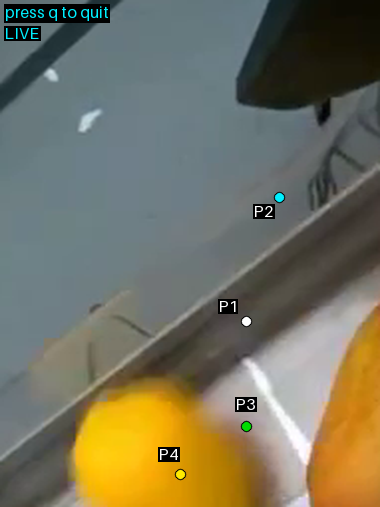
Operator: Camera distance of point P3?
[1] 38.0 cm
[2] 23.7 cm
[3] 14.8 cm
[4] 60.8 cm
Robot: [2]
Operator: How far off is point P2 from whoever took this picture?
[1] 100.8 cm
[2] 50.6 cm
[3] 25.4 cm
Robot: [3]
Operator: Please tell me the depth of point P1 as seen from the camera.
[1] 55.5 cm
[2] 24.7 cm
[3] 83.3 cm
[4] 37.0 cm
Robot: [2]
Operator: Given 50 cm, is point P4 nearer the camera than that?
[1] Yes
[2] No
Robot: [1]
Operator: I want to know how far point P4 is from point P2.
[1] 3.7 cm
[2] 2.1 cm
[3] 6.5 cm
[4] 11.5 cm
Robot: [4]
